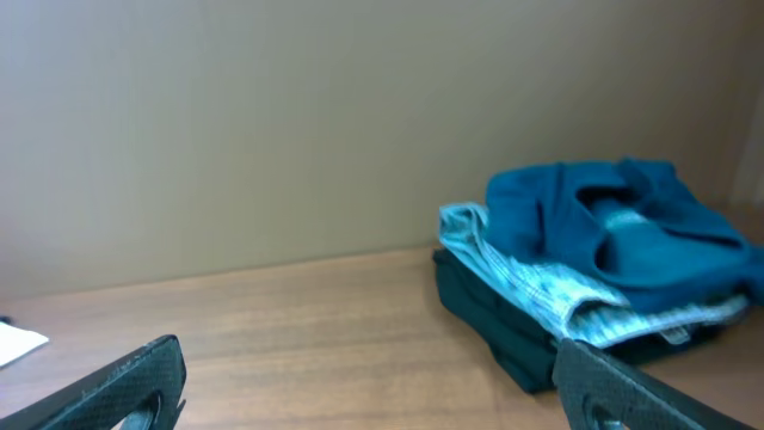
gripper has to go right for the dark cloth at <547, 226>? Yes.
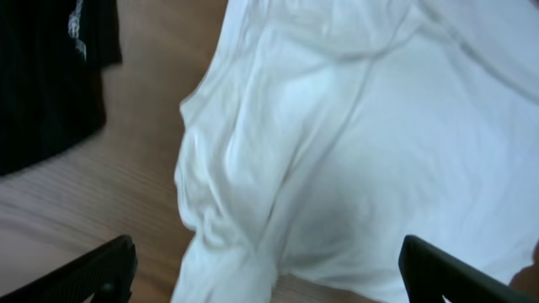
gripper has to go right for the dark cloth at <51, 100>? No.
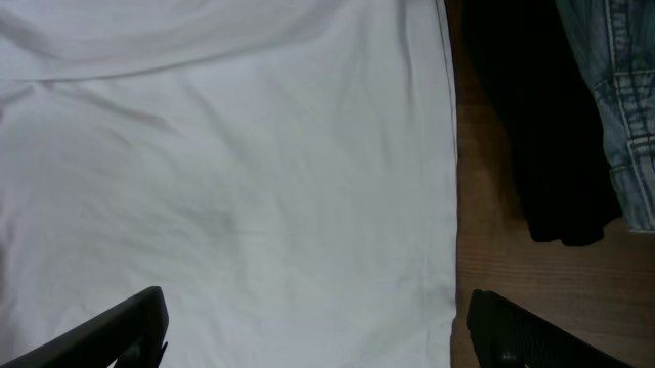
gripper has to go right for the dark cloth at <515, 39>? Yes.
